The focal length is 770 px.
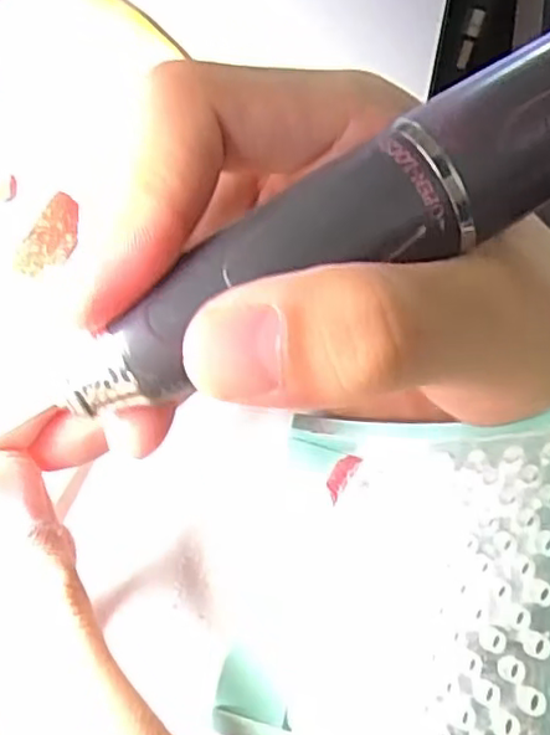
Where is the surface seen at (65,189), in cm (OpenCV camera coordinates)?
(-6.8, -5.7, 24.3)

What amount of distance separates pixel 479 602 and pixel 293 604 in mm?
49

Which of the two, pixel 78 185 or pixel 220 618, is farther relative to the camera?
pixel 78 185

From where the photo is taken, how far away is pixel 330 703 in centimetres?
16.7

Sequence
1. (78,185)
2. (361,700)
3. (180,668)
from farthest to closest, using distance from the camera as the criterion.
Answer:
1. (78,185)
2. (180,668)
3. (361,700)

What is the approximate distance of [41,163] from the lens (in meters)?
0.247

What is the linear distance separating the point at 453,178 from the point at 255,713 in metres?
0.120

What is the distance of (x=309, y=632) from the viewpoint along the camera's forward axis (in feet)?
0.588

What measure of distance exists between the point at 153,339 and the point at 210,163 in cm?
3.2

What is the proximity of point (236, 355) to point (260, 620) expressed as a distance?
90 mm

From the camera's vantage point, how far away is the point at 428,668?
155 millimetres

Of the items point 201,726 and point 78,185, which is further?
point 78,185

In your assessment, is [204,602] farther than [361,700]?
Yes

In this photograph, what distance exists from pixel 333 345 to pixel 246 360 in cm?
1.4

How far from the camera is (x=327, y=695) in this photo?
168 mm

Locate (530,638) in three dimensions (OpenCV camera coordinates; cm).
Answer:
(4.5, 4.7, 14.2)

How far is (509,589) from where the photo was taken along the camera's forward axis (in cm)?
14.9

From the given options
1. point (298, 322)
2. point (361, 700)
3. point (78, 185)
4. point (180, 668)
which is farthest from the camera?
point (78, 185)

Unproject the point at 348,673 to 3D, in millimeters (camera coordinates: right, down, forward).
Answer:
(15, 63, 168)

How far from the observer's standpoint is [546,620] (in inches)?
5.57

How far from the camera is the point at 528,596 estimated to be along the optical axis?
0.146 meters

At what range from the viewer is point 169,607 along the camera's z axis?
0.631ft
